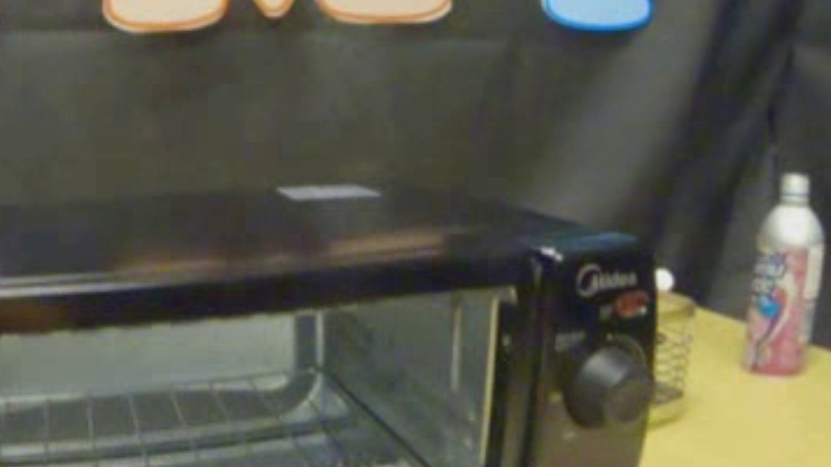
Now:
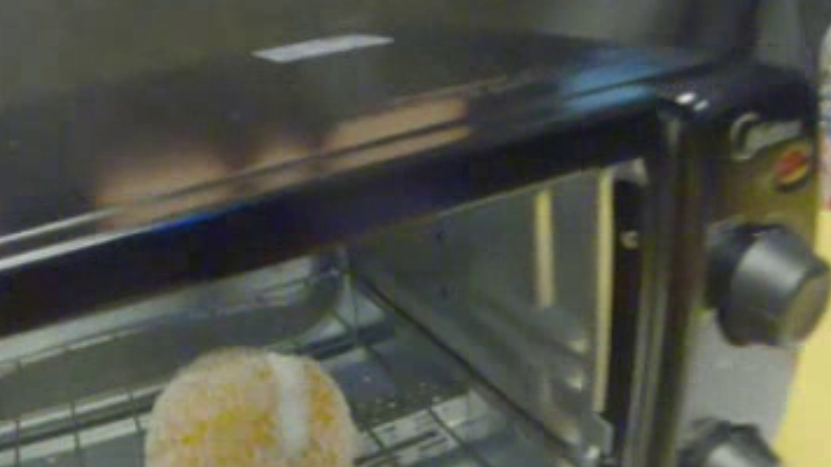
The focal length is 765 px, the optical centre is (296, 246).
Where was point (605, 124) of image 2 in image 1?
[500, 262]
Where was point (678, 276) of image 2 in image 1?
[536, 373]
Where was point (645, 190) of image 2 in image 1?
[517, 310]
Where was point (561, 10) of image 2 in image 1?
[541, 186]
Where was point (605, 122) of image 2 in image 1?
[500, 260]
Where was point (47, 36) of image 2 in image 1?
[102, 142]
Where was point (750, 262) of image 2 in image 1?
[591, 365]
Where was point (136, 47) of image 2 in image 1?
[175, 165]
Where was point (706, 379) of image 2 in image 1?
[553, 448]
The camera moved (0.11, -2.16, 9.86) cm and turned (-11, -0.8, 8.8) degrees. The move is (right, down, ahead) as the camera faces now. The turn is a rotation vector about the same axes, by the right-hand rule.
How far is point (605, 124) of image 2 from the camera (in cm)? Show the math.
Same point in image 1: (500, 262)
Lens distortion: too large to triangulate
Depth ≈ 13.6 cm
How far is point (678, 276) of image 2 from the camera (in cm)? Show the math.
Same point in image 1: (536, 373)
Lens distortion: too large to triangulate
Depth ≈ 16.3 cm
